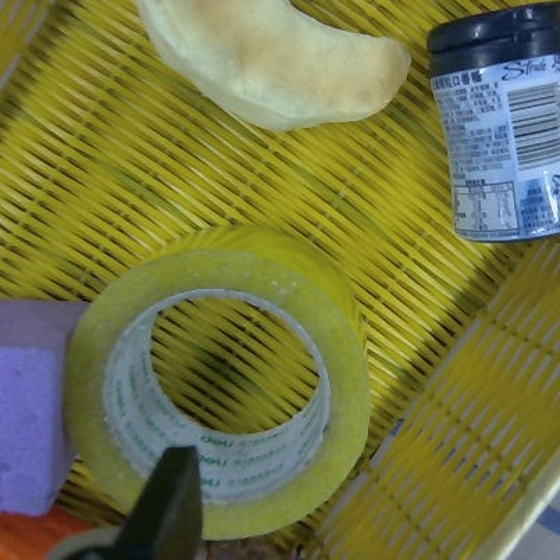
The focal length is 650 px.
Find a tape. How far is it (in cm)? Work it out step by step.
Position in the image: (264, 480)
Opposite edges: (67, 382), (368, 382)
Apparent size = 368 - 67 = 301 px
True size: about 10.6 cm
Distance from the camera = focal length * true size / apparent size = 650 * 10.6 / 301 = 22.9 cm
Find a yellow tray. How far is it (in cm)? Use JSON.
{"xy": [53, 156], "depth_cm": 26.2}
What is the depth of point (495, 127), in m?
0.216
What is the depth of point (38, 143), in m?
0.262
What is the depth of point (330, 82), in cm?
22.7
